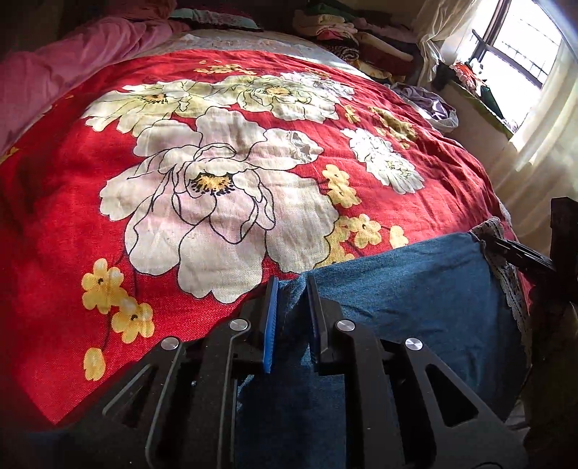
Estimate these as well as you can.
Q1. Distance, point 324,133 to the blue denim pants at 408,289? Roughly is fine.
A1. roughly 16 cm

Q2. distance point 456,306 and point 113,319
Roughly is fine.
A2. roughly 21 cm

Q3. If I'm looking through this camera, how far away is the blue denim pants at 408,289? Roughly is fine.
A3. roughly 12 cm

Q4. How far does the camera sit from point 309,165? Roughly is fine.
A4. roughly 17 cm

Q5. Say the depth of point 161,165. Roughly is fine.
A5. roughly 13 cm

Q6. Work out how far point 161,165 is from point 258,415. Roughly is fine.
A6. roughly 16 cm

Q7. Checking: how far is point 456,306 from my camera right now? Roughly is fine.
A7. roughly 12 cm

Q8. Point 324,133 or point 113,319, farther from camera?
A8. point 324,133

